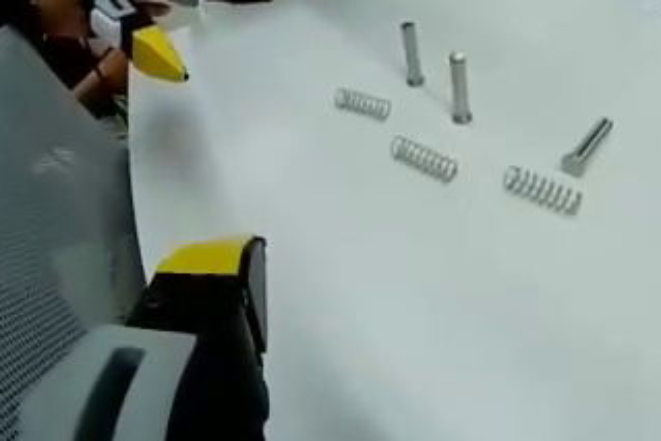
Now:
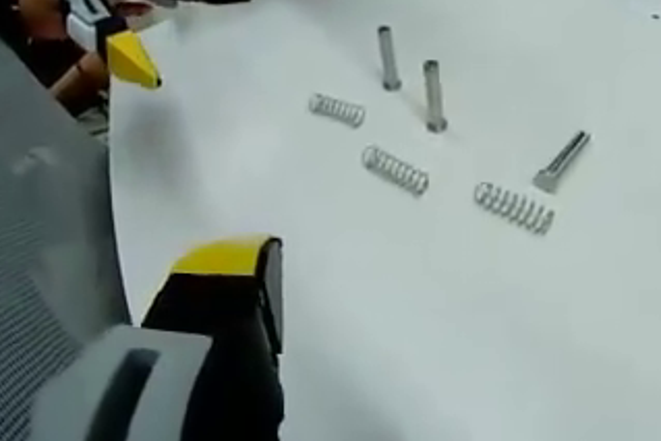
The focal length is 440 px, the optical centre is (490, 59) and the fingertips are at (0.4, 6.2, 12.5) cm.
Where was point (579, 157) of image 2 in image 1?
[603, 142]
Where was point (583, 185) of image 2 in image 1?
[608, 169]
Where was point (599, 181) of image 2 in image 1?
[623, 166]
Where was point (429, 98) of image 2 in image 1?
[455, 92]
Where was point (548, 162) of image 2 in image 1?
[573, 147]
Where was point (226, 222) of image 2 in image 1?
[242, 217]
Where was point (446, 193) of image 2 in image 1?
[474, 179]
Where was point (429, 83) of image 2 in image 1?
[455, 77]
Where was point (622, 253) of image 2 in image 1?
[649, 233]
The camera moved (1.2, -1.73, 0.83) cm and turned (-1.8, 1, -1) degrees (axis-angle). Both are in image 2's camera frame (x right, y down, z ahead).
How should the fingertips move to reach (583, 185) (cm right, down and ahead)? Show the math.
In image 1: (608, 169)
Lens distortion: small
Without the rotation = (608, 169) rotated by (1.8, -1, 1) degrees = (597, 156)
Parallax in y = 156 - 185 = -29 px
Pixels from centre = 156 - 59 = 97 px
Depth = (focal length * move down - pixels from centre * move ahead) / parallax = (440 * (-1.73) - 97 * 0.83) / (-29) = (-761.2 - 80.51) / (-29) = -841.71 / (-29) = 29.0 cm
Right of the camera: about 6.4 cm
Down from the camera: about 8.7 cm
From the fingertips = (right, down, depth) - fingertips = (6.4, 8.7, 29.0) - (0.4, 6.2, 12.5) = (6.0, 2.5, 16.5) cm
If I closed now, would that point be between the fingertips? no
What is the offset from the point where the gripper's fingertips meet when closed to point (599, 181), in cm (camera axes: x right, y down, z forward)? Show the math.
In image 1: (623, 166)
Lens distortion: small
Without the rotation = (623, 166) rotated by (1.8, -1, 1) degrees = (612, 153)
Parallax in y = 153 - 181 = -28 px
Pixels from centre = 153 - 59 = 94 px
Depth = (focal length * move down - pixels from centre * move ahead) / parallax = (440 * (-1.73) - 94 * 0.83) / (-28) = (-761.2 - 78.02) / (-28) = -839.22 / (-28) = 30.0 cm
Right of the camera: about 7.8 cm
Down from the camera: about 8.7 cm
From the fingertips = (right, down, depth) - fingertips = (7.8, 8.7, 30.0) - (0.4, 6.2, 12.5) = (7.4, 2.5, 17.5) cm
If I closed now, would that point be between the fingertips? no
